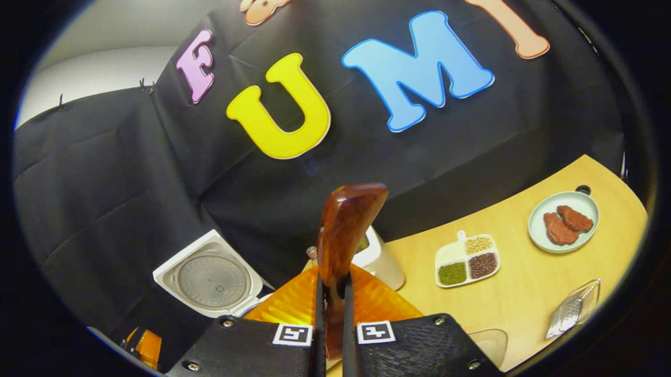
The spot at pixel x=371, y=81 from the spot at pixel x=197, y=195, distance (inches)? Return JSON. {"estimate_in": 36.6}
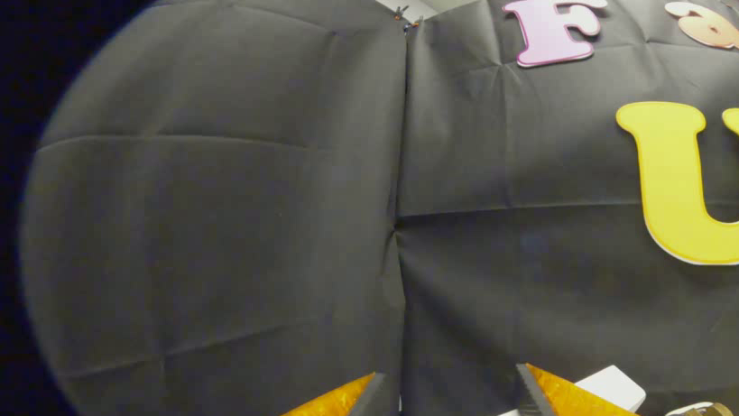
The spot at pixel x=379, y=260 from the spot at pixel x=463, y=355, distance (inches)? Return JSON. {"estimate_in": 13.0}
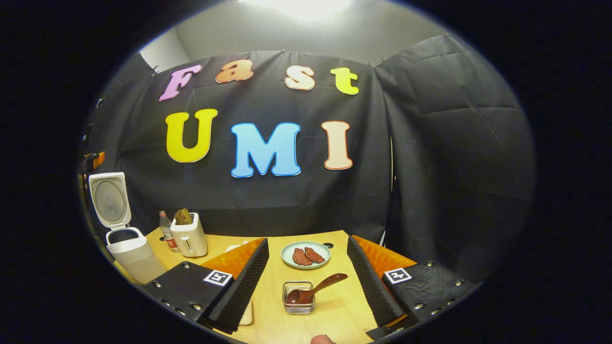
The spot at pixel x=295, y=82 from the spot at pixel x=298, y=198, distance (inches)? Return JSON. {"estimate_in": 29.0}
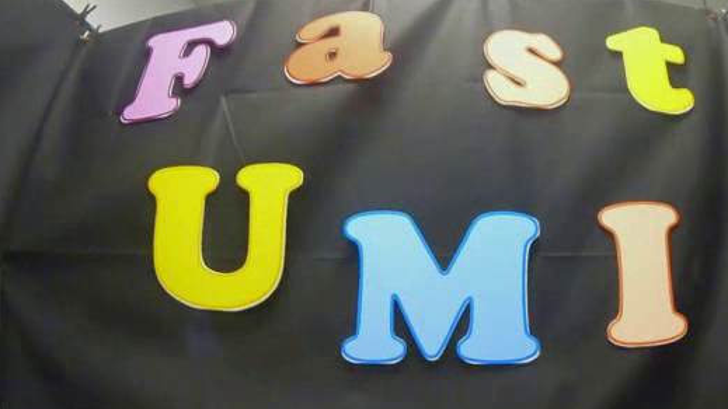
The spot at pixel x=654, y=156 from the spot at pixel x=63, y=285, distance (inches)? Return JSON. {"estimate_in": 51.1}
